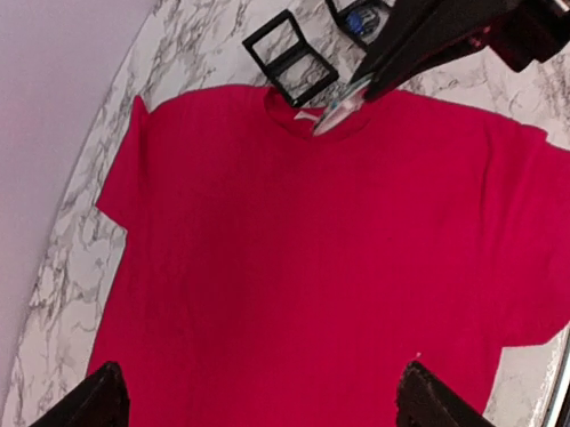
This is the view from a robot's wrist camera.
Pixel 473,379 appears at a camera distance of 0.299 m.
Looking through the camera, pixel 185,105 is about 0.516 m away.
Comparing pixel 396,196 and pixel 259,159, the more distant object is pixel 259,159.
Measured from the camera, pixel 375,194 is 0.382 m away.
A straight line from pixel 375,194 to pixel 396,196 would be 0.022 m long.
The 3D distance between pixel 473,379 and pixel 480,37 comes to 0.282 m.
When pixel 480,37 and pixel 166,33 are compared by distance to the camera, the closer is pixel 480,37.
